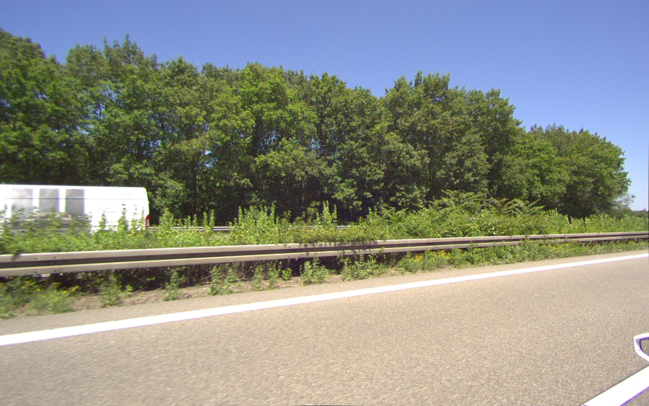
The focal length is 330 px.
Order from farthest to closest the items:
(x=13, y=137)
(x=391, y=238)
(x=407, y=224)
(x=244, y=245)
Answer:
(x=13, y=137) > (x=407, y=224) > (x=391, y=238) > (x=244, y=245)

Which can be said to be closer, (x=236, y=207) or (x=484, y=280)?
(x=484, y=280)

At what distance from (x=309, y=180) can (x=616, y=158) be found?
59051mm

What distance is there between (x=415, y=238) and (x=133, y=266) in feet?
20.8

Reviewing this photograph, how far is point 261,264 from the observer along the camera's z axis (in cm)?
701

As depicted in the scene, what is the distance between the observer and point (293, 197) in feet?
127

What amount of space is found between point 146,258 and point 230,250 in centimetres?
141

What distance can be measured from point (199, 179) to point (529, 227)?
31962mm

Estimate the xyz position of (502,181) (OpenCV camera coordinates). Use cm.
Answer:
(2535, -326, 4814)

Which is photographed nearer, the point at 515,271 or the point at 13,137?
the point at 515,271

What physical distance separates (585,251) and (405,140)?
1363 inches

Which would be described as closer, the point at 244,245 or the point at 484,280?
the point at 244,245

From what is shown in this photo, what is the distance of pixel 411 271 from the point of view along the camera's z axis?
7592 mm

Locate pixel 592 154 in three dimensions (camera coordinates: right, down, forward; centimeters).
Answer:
(4680, -870, 5872)

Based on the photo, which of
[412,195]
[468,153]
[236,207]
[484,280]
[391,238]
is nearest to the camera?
[484,280]

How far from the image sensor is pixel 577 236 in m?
13.2

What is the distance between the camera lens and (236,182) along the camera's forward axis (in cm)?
3541

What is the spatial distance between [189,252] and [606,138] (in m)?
81.6

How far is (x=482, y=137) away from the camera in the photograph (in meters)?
49.4

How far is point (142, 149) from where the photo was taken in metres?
38.9

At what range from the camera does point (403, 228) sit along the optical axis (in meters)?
9.53

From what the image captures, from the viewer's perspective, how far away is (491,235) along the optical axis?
10.3 meters

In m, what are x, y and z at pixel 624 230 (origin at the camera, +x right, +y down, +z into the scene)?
(13.99, 1.14, 15.64)
